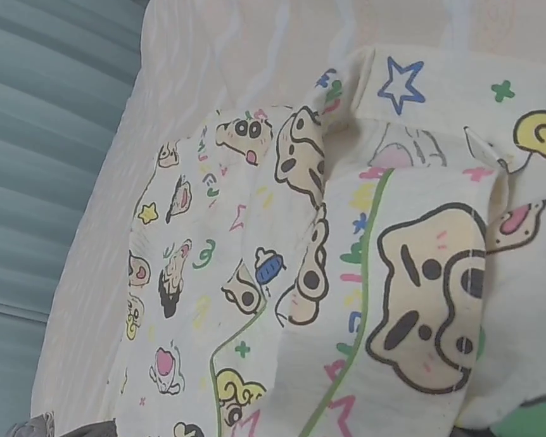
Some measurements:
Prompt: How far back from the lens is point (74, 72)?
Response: The camera is 120.4 centimeters from point (74, 72).

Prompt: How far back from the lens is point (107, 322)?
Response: The camera is 40.5 centimeters from point (107, 322).

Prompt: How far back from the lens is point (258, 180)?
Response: The camera is 18.0 centimeters from point (258, 180).

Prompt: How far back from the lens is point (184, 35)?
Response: The camera is 43.6 centimeters from point (184, 35).

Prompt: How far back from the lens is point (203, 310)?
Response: The camera is 19.5 centimeters from point (203, 310).

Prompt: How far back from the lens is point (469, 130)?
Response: The camera is 10.6 centimeters from point (469, 130).

